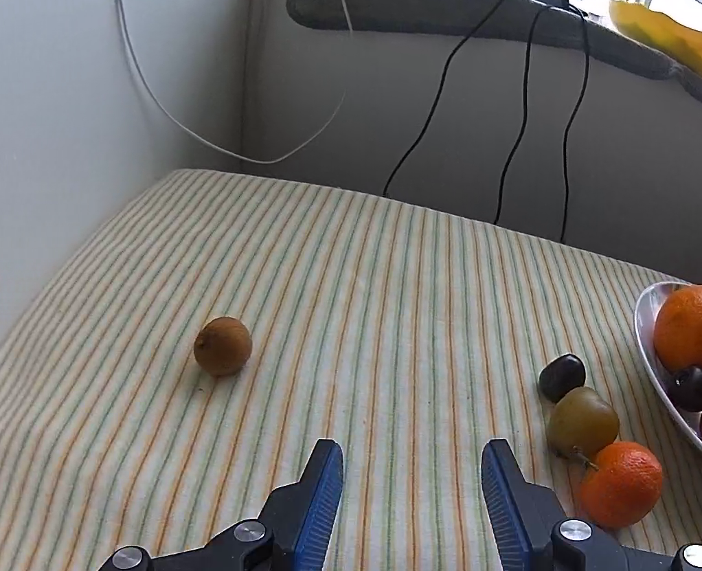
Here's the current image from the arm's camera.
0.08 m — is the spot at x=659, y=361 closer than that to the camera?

No

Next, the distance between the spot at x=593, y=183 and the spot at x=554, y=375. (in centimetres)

34.8 cm

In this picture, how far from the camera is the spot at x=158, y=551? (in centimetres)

11.9 cm

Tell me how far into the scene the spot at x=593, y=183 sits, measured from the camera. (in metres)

0.430 m

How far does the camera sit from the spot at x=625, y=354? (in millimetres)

221 mm

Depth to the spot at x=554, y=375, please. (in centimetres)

18.7 cm

